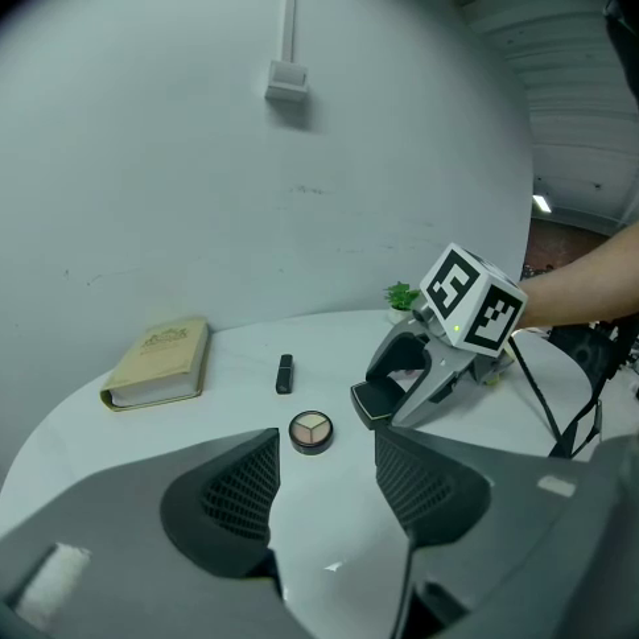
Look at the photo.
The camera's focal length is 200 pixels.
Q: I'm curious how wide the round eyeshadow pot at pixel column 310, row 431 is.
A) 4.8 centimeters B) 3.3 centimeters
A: A
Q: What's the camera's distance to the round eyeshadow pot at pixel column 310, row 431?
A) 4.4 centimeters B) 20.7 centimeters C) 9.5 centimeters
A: B
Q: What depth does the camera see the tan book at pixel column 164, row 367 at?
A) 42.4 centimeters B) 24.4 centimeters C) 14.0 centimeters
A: B
